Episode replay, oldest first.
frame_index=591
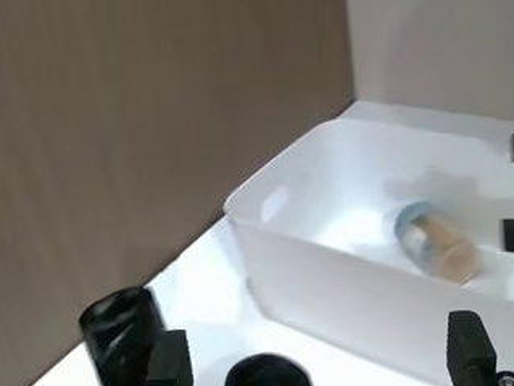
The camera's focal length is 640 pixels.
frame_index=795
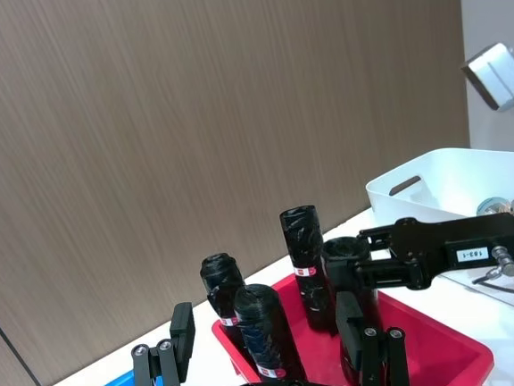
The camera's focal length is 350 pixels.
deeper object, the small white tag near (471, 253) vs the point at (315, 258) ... the point at (315, 258)
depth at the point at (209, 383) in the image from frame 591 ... 21.5 inches
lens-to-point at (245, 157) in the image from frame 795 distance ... 23.4 inches
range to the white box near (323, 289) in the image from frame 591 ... 20.5 inches
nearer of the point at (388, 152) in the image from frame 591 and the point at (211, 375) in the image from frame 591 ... the point at (211, 375) in the image from frame 591
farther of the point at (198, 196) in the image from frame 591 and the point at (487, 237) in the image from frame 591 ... the point at (198, 196) in the image from frame 591
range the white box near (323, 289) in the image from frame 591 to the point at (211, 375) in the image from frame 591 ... 4.8 inches
